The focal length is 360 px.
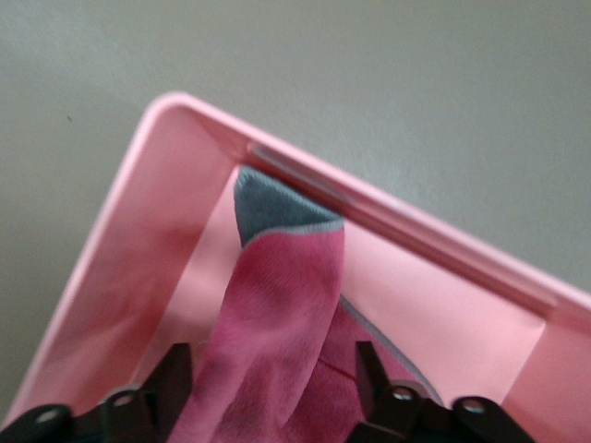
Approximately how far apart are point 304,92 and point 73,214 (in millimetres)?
179

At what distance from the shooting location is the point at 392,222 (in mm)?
190

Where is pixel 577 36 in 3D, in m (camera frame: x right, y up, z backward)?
(0.168, 0.112, -0.213)

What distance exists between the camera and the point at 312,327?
20.0 cm

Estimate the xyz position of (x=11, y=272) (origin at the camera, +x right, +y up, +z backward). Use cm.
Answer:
(-20.4, -3.6, -25.3)

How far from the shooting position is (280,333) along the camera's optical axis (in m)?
0.188

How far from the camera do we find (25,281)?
0.252 meters

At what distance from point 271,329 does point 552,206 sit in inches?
7.29

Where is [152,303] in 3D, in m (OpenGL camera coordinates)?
(-0.088, -0.049, -0.217)

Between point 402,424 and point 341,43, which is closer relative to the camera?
point 402,424

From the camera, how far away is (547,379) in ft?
0.670

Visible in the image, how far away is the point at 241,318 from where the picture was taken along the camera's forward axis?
0.176 meters

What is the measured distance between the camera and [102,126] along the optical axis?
24.3 centimetres

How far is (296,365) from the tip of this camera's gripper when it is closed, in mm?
38

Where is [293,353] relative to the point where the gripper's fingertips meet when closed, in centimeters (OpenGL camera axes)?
(0.8, -1.1, -2.9)

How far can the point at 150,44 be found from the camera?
0.239 meters

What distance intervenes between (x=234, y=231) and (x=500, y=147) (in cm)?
17.6

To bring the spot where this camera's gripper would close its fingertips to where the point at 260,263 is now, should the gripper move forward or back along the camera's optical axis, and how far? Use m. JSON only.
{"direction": "forward", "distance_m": 0.028}

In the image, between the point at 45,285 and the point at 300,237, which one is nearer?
the point at 300,237

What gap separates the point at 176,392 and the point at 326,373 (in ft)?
0.346

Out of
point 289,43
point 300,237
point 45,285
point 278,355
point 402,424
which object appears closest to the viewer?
point 402,424

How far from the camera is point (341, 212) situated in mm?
225

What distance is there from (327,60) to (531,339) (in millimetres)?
216

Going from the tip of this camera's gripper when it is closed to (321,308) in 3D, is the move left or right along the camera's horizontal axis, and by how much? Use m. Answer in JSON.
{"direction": "right", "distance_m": 0.025}

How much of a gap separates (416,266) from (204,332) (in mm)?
144

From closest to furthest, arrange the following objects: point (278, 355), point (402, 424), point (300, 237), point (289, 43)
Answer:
1. point (402, 424)
2. point (278, 355)
3. point (300, 237)
4. point (289, 43)
